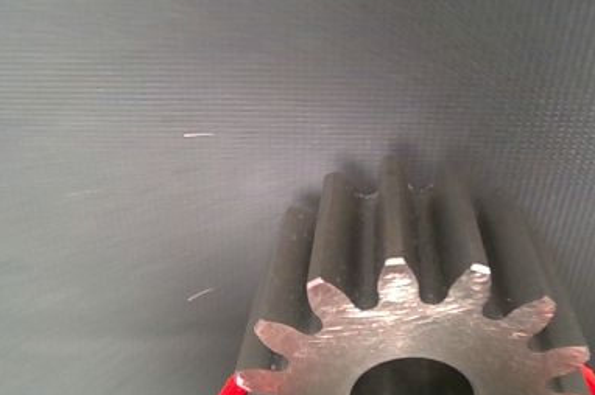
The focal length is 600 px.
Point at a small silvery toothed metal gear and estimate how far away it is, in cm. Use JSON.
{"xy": [416, 350], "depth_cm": 7.0}
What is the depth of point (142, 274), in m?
0.099
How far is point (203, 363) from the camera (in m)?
0.109
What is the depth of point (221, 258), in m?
0.097
